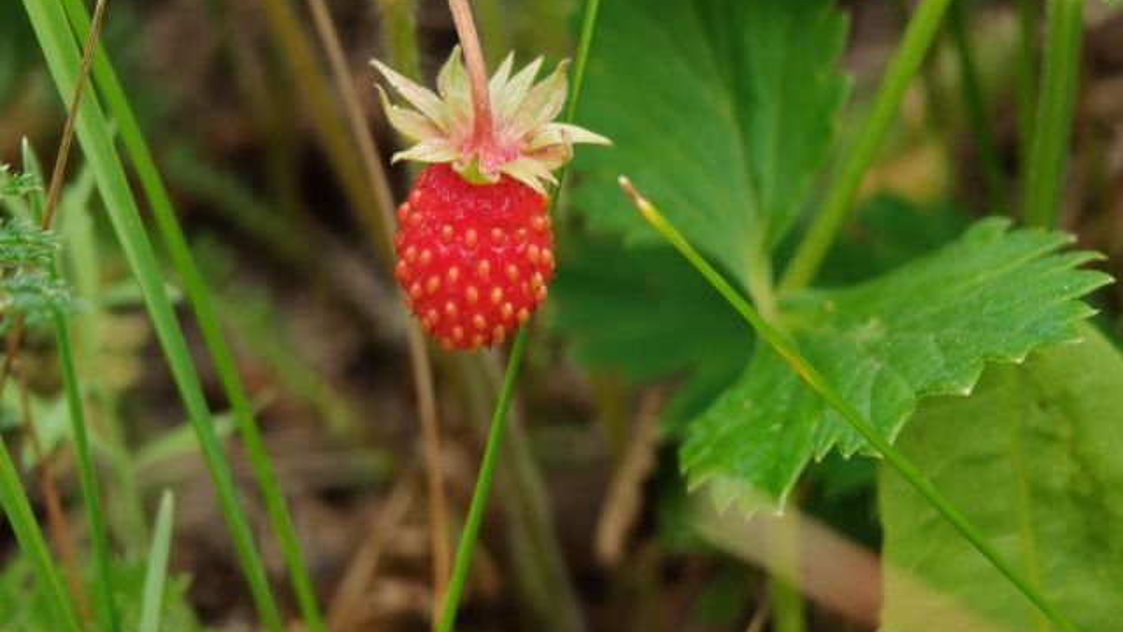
The real width of the red berry seen at x=472, y=255 is roughly 0.011 m.
Out of the serrated green leaf seen at x=699, y=79 and the reddish stem seen at x=465, y=43, the one further from the camera is the serrated green leaf.
Lengthwise, the strawberry calyx seen at x=492, y=132 comes in at around 0.015 m.
Seen from the camera, the strawberry calyx seen at x=492, y=132 lies at a depth of 0.186 m.
Looking through the camera, the red berry seen at x=472, y=255 is about 0.182 m away.
